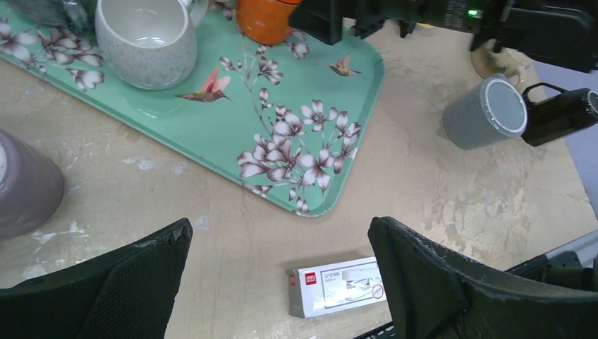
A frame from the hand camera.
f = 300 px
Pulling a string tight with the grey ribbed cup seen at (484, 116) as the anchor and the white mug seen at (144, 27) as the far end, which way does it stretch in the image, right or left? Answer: Left.
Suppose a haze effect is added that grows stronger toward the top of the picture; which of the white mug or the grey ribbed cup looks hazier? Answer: The white mug.
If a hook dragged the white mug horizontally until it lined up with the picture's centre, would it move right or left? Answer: Right.
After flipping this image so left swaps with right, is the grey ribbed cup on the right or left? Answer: Left.
